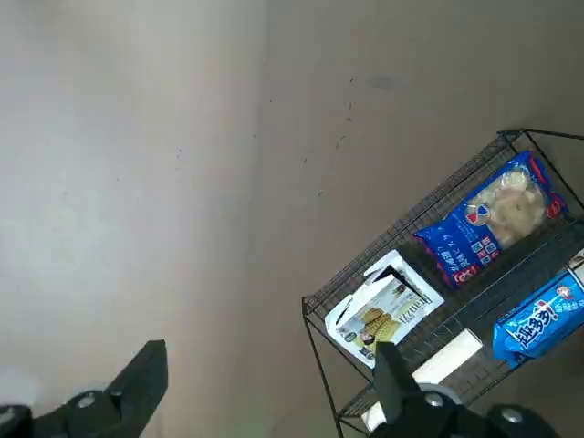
Q1. For the spot at pixel (122, 388) and the spot at pixel (218, 134), which is farther from the camera?
A1. the spot at pixel (218, 134)

Q2. The spot at pixel (77, 310) — depth, in cm?
A2. 58.7 centimeters

Q3. Depth estimate for the spot at pixel (202, 94), please. Report lengths in cm.
A3. 52.1 centimeters

Q4. Is the spot at pixel (297, 190) nearer than 100 centimeters to the camera or not? Yes or no?
A4. yes

Q5. Tell me the distance between the spot at pixel (122, 388) and the spot at pixel (77, 310). Report lengths in cm.
A5. 58.1 centimeters

